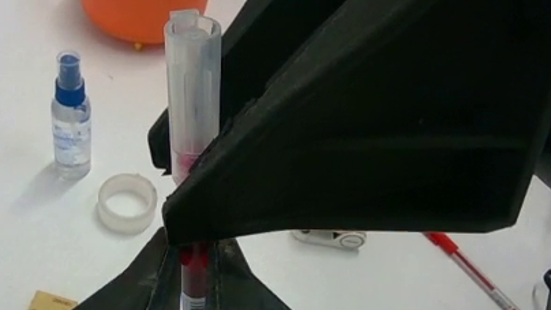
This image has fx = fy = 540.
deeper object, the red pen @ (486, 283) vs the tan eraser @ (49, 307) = The red pen.
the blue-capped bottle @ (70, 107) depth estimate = 410mm.
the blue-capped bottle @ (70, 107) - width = 30mm.
